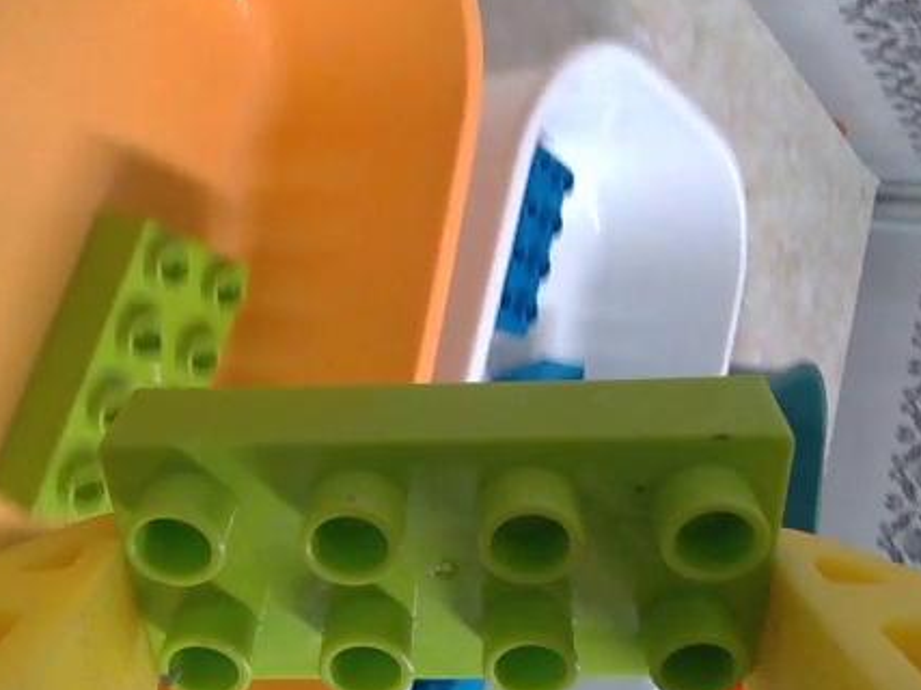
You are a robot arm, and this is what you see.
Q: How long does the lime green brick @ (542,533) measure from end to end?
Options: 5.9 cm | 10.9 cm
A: 5.9 cm
